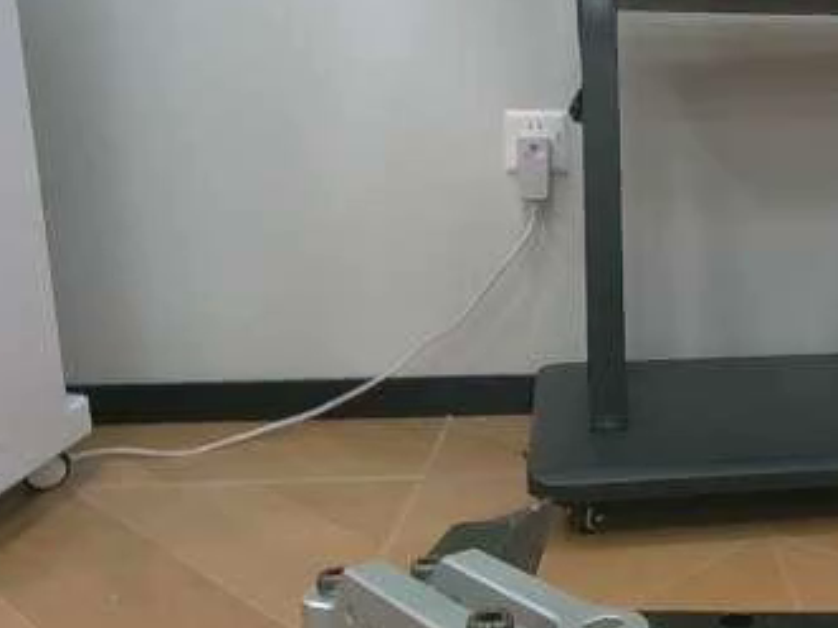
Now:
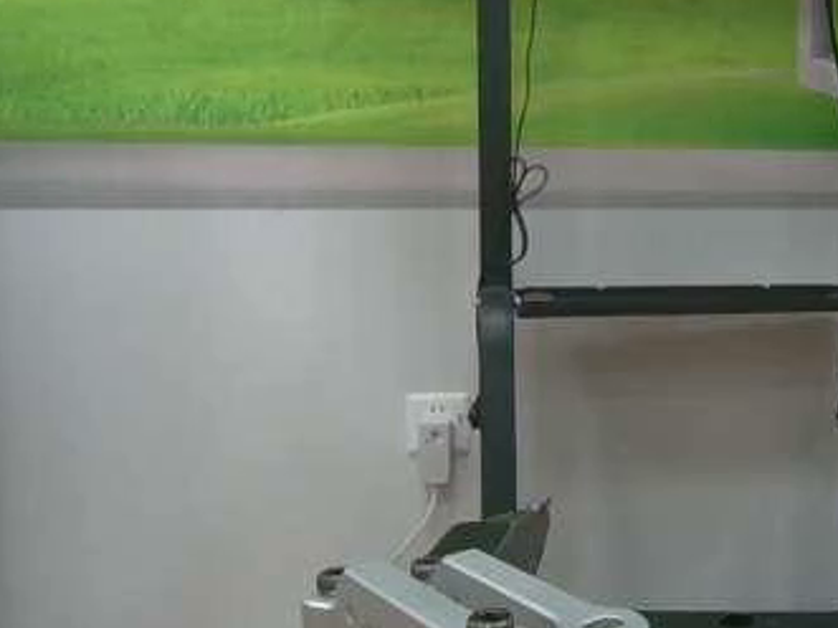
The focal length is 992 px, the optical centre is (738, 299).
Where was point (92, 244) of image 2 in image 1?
out of view
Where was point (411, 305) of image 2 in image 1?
[507, 18]
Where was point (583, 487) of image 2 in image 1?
[680, 214]
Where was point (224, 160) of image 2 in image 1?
out of view
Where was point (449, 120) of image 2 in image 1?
out of view
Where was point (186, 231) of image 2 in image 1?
out of view
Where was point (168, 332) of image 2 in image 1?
[269, 41]
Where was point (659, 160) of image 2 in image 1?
out of view
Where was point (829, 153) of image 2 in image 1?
out of view
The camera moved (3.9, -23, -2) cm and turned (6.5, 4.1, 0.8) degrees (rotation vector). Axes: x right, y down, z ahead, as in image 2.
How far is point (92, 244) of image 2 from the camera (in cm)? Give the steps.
Match in image 1: out of view, so can't triangulate
Depth by eye ≈ 126.9 cm
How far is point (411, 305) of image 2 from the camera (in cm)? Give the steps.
Match in image 1: (507, 18)
Lens distortion: small
With the camera's turn undone = (507, 18) rotated by (-6.5, -4.1, -0.8) degrees = (434, 136)
Disparity in y = 136 - 305 = -169 px
Pixels from centre = 136 - 299 = -163 px
Depth = (focal length × move down - pixels from centre × move ahead) / disparity = (992 × (-23) - (-163) × (-2)) / (-169) = (-22816 - 326) / (-169) = -23142 / (-169) = 136.9 cm
